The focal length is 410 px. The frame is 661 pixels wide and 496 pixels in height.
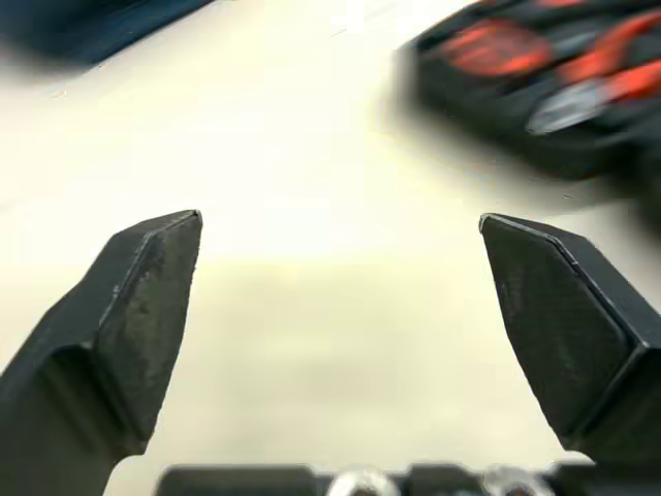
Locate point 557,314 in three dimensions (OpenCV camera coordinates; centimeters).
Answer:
(3.9, 1.2, 6.9)

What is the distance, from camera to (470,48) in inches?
9.74

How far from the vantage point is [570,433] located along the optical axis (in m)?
0.07

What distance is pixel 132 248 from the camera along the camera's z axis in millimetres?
68

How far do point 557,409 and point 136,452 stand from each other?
72 mm

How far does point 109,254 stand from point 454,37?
0.26 metres

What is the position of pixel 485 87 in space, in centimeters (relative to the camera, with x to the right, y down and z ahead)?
(8.8, -9.1, 23.0)

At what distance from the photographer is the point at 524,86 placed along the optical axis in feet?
0.73

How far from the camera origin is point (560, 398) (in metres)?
0.07

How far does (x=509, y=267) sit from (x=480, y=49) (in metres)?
0.21

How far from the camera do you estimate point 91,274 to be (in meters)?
0.06

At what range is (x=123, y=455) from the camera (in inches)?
2.60

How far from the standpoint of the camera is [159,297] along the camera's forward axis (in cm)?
7.1

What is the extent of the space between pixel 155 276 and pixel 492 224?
75mm

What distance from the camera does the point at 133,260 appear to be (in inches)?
2.57

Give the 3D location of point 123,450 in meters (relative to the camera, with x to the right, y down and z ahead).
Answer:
(-0.034, 0.033, 0.066)

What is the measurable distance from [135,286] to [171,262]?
14 millimetres
